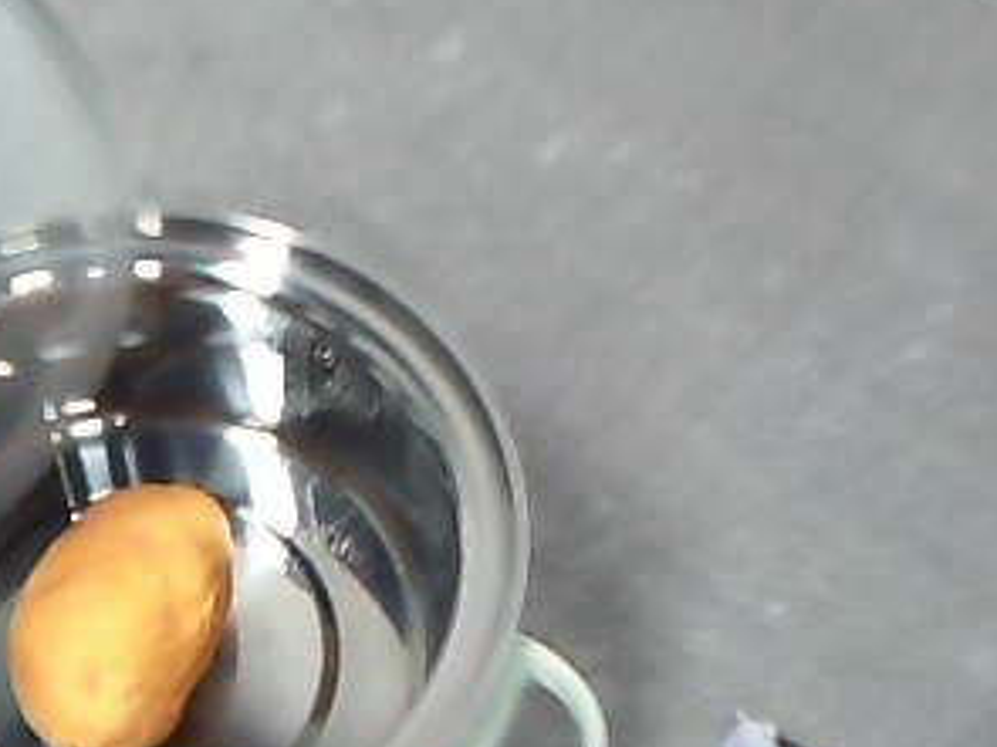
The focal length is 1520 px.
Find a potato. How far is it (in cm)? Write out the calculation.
Location: (119, 623)
Endpoints: (31, 571), (211, 665)
Size in pixels = √((211 − 31)² + (665 − 571)²) = 203 px
True size ≈ 6.3 cm
Distance = focal length × true size / size in pixels = 1520 × 6.3 / 203 = 47.2 cm
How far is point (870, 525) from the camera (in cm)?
59.0
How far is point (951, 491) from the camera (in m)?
0.598
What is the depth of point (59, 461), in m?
0.540
